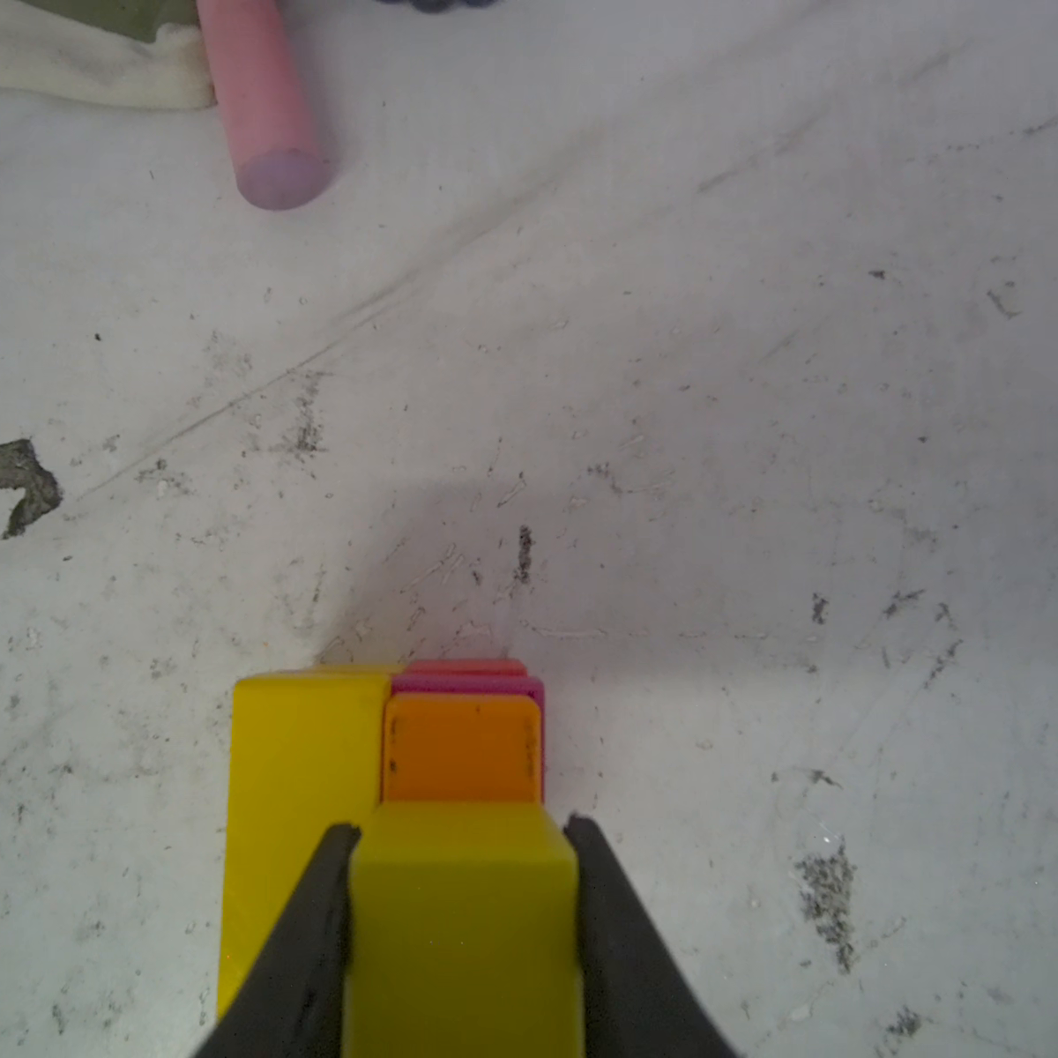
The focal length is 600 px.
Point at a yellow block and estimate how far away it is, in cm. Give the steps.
Pixel: (463, 982)
Edge pixels: (352, 929), (575, 929)
Span in the image = 575 − 352 = 223 px
Real span ≈ 2.8 cm
Depth = focal length × real span ÷ span in the image = 600 × 2.8 ÷ 223 = 7.5 cm
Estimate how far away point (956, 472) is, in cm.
17.2
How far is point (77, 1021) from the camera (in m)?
0.158
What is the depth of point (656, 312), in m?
0.181
